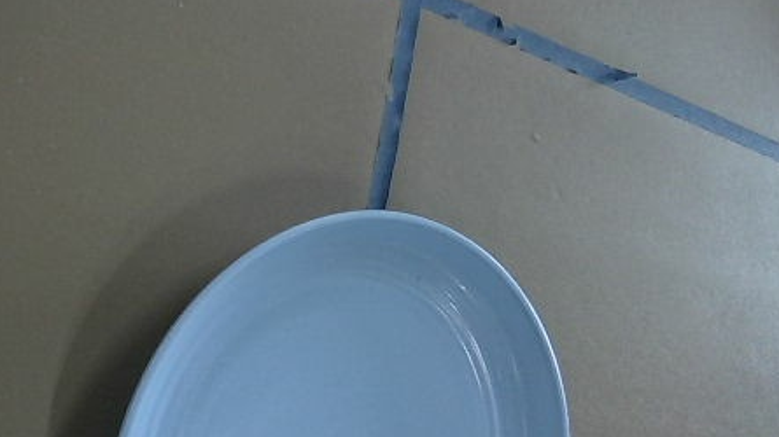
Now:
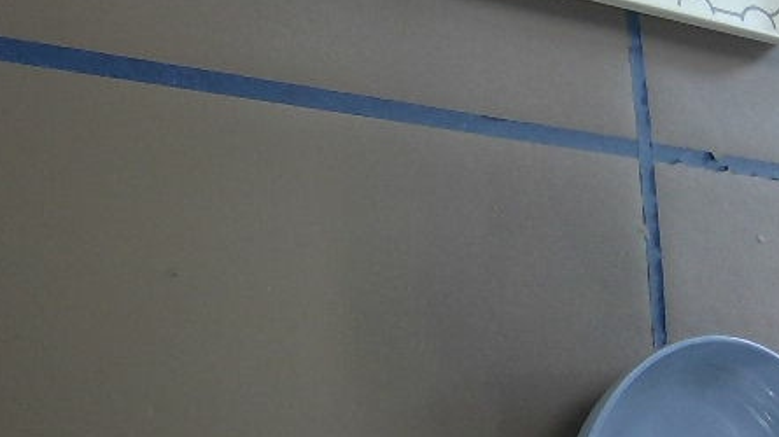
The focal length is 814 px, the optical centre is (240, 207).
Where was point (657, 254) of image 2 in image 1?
[396, 122]
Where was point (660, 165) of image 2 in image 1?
[429, 14]
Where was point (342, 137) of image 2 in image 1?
out of view
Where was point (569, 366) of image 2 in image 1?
[236, 227]
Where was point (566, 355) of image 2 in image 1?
[235, 214]
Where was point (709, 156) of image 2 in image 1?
[496, 22]
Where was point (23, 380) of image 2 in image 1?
out of view
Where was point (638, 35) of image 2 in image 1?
out of view
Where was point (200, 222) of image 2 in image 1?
out of view
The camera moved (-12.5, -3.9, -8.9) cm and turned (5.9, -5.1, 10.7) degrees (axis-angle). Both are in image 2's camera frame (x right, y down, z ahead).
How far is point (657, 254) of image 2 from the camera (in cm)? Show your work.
Same point in image 1: (396, 122)
Lens distortion: small
Corrected for the turn = (396, 122) rotated by (-5.9, 5.1, -10.7) degrees = (460, 170)
Disparity in x = 460 - 657 = -197 px
Pixels from centre = 460 - 240 = 220 px
Depth = (focal length * move right - pixels from centre * move ahead) / disparity = (814 * (-12.5) - 220 * (-8.9)) / (-197) = (-10175 - (-1958)) / (-197) = -8217 / (-197) = 41.7 cm
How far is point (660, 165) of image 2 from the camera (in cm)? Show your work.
Same point in image 1: (429, 14)
Lens distortion: small
Corrected for the turn = (429, 14) rotated by (-5.9, 5.1, -10.7) degrees = (470, 59)
Disparity in x = 470 - 660 = -190 px
Pixels from centre = 470 - 240 = 230 px
Depth = (focal length * move right - pixels from centre * move ahead) / disparity = (814 * (-12.5) - 230 * (-8.9)) / (-190) = (-10175 - (-2047)) / (-190) = -8128 / (-190) = 42.8 cm
